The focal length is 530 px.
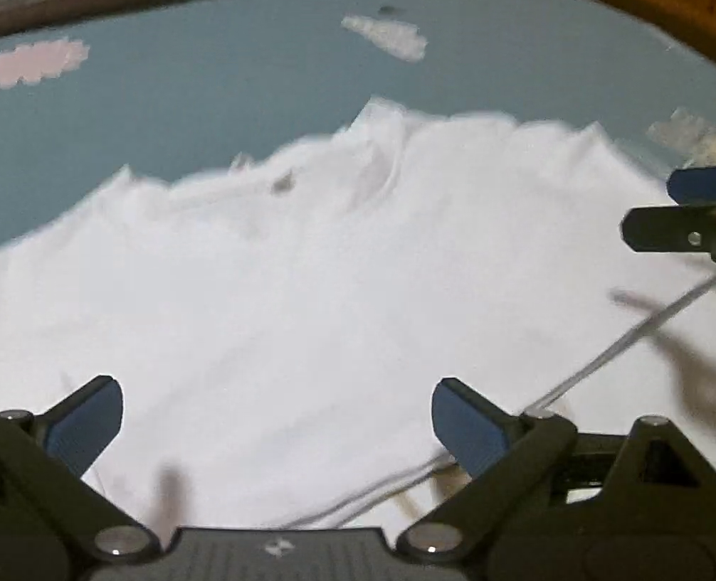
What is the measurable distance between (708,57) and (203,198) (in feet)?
2.570

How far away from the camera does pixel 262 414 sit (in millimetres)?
190

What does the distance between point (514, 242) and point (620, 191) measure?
0.350 ft

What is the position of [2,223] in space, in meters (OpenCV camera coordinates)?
(-0.209, -0.038, 0.261)

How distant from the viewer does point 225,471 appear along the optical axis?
172 mm

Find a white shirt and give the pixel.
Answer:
(284, 276)

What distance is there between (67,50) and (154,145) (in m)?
0.281

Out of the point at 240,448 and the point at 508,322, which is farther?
the point at 508,322

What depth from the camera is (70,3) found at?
544 millimetres

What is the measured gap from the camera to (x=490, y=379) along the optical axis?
0.678 feet

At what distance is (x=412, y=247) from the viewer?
0.262 m

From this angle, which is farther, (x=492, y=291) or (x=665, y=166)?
(x=665, y=166)

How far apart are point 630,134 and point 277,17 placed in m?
0.401

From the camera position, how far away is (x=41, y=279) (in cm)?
22.8

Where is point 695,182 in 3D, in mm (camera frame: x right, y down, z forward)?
(184, -53, 238)

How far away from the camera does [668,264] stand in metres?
0.258

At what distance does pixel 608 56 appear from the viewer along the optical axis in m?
0.556

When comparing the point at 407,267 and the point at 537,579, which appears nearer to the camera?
the point at 537,579
